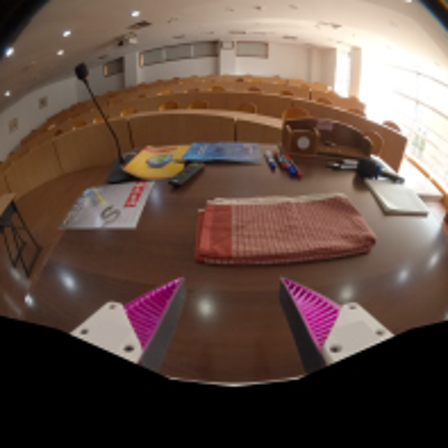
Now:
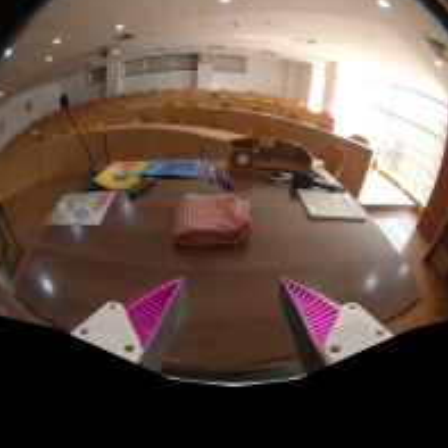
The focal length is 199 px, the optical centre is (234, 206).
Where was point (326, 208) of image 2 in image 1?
[396, 200]
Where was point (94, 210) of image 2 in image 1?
[126, 207]
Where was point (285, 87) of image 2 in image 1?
[310, 72]
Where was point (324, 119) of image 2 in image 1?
[353, 103]
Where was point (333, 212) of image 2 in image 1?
[403, 206]
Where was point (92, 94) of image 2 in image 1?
[110, 85]
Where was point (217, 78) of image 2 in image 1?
[240, 64]
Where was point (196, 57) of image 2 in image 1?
[217, 44]
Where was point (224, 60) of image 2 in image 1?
[245, 45]
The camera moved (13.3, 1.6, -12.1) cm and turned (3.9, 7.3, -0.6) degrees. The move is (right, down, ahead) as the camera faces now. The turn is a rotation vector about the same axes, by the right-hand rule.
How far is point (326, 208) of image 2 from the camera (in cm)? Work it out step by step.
Match in image 1: (396, 200)
Lens distortion: too large to triangulate
Estimated depth ≈ 67.9 cm
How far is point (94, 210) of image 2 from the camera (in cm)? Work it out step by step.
Match in image 1: (126, 207)
Lens distortion: too large to triangulate
Estimated depth ≈ 55.1 cm
